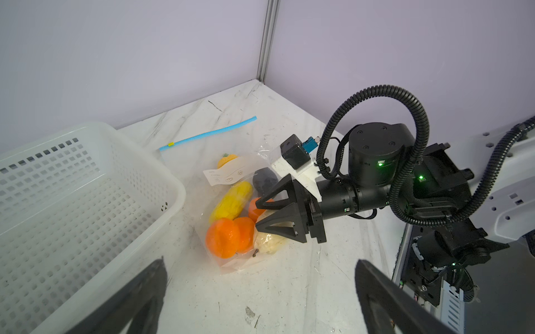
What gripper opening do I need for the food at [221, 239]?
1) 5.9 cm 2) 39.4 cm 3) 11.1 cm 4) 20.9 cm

1) 5.9 cm

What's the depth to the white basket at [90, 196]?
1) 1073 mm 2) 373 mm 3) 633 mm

2) 373 mm

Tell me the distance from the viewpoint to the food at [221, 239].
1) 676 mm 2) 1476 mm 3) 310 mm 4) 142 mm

3) 310 mm

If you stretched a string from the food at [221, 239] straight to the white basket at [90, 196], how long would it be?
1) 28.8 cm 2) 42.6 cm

1) 28.8 cm

